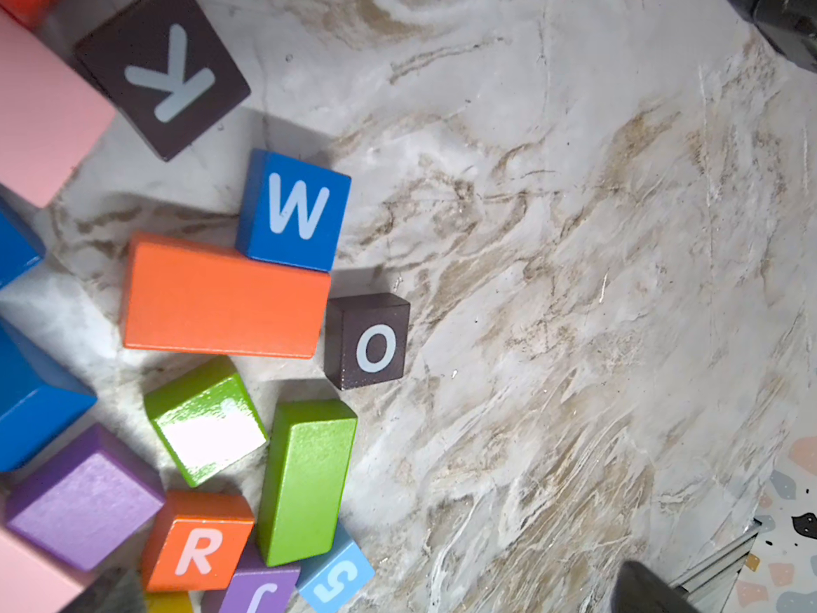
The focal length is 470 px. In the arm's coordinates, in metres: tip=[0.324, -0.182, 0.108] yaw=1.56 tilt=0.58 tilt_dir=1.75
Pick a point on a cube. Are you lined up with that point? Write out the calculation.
Cube: pixel (200, 408)
Where the gripper would land: (248, 408)
Offset right in the picture ≈ -0.015 m
Offset up in the picture ≈ 0.005 m
Picture right, in the arm's axes = (cos(yaw), sin(yaw)) = (cos(1.56), sin(1.56)) = (0.011, 1.000)
Picture up, in the arm's axes = (-sin(yaw), cos(yaw)) = (-1.000, 0.011)
Move = offset right · picture right + offset up · picture up = -0.015 · (0.011, 1.000) + 0.005 · (-1.000, 0.011) = (-0.005, -0.015) m
Target = tip + move = (0.324, -0.182) + (-0.005, -0.015) = (0.319, -0.197) m
Distance to move = √((-0.005)² + (-0.015)²) = 0.016 m
Lined up (within 0.02 m)? 0.016 < 0.02, so yes
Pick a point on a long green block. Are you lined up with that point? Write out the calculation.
Long green block: pixel (313, 426)
Where the gripper would land: (248, 408)
Offset right in the picture ≈ 0.023 m
Offset up in the picture ≈ -0.015 m
Picture right, in the arm's axes = (cos(yaw), sin(yaw)) = (cos(1.56), sin(1.56)) = (0.011, 1.000)
Picture up, in the arm's axes = (-sin(yaw), cos(yaw)) = (-1.000, 0.011)
Move = offset right · picture right + offset up · picture up = 0.023 · (0.011, 1.000) + (-0.015) · (-1.000, 0.011) = (0.015, 0.023) m
Target = tip + move = (0.324, -0.182) + (0.015, 0.023) = (0.339, -0.159) m
Distance to move = √(0.015² + 0.023²) = 0.027 m
Lined up (within 0.02 m)? 0.027 ≥ 0.02, so no
